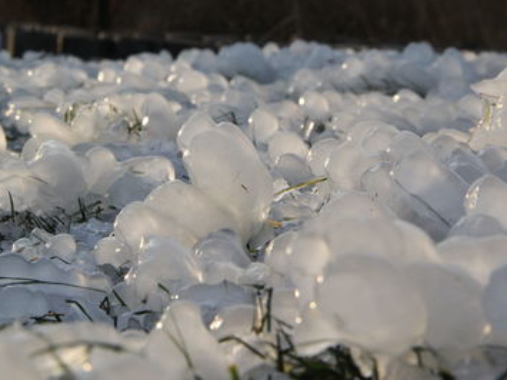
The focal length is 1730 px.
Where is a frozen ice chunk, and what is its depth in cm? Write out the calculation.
Pixel: (232, 176)
Opposite edges: (203, 132), (260, 225)
Apparent size = √((260 − 203)² + (225 − 132)²) = 109 px
True size ≈ 5.5 cm
Distance from the camera = focal length × true size / apparent size = 1730 × 5.5 / 109 = 87.3 cm
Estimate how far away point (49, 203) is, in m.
1.010
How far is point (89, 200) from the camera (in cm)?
104.4
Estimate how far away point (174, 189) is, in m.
0.868
